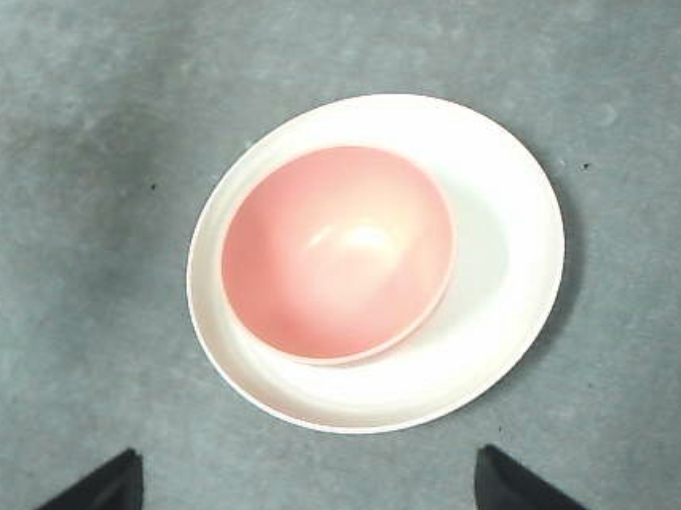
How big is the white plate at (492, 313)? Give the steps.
Real size ≈ 20.2 cm
Opposite edges: (205, 348), (546, 178)
Apparent size = √((546 − 205)² + (348 − 178)²) = 381 px
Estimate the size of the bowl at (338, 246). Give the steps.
Real size ≈ 11.9 cm
Opposite edges: (222, 255), (452, 255)
Apparent size = 452 − 222 = 230 px
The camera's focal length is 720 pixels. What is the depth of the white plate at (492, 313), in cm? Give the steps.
Distance = focal length × real size ÷ apparent size = 720 × 20.2 ÷ 381 = 38.2 cm
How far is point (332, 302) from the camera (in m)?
0.400
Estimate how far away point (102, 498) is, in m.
0.102
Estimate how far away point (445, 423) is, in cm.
36.1
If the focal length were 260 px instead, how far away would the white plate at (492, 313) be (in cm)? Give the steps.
Distance = focal length × real size ÷ apparent size = 260 × 20.2 ÷ 381 = 13.8 cm
